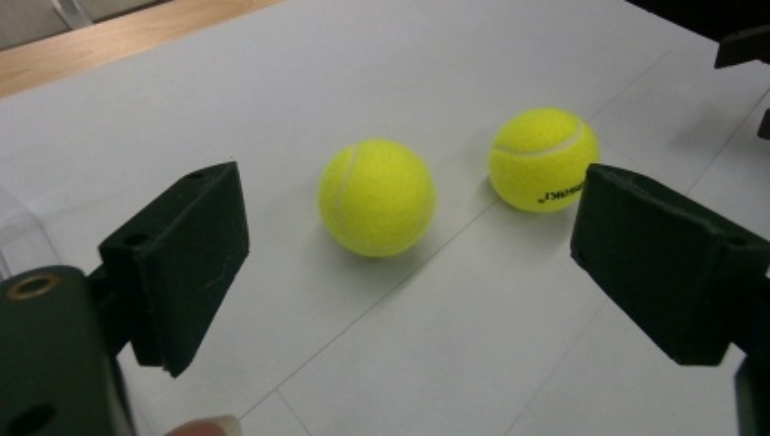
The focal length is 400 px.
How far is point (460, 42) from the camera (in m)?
0.38
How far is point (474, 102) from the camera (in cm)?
33.3
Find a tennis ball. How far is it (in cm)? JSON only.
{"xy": [375, 191], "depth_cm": 19.6}
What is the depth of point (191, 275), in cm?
7.5
